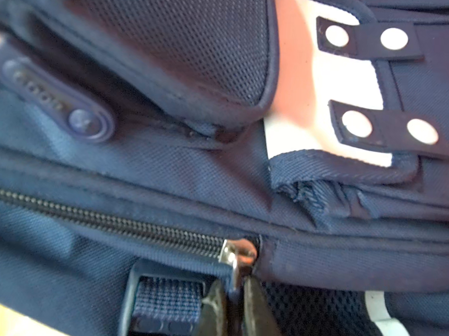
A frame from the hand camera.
gripper move toward the metal zip slider at [46, 89]: left by 4.1 cm, up by 7.0 cm, back by 0.3 cm
